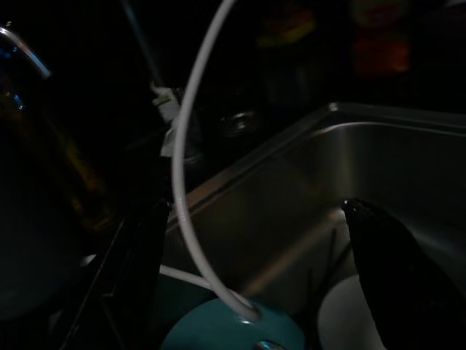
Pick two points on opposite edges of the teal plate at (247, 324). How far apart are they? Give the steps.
Real size: about 16.6 cm
Opposite edges: (175, 324), (295, 324)
Apparent size = 295 - 175 = 120 px
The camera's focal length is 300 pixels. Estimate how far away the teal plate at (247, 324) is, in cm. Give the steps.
Depth = focal length * real size / apparent size = 300 * 16.6 / 120 = 41.5 cm
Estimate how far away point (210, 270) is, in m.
0.258
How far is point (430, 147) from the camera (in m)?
0.395
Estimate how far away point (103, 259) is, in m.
0.073
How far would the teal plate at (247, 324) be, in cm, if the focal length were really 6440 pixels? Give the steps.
Depth = focal length * real size / apparent size = 6440 * 16.6 / 120 = 890.9 cm
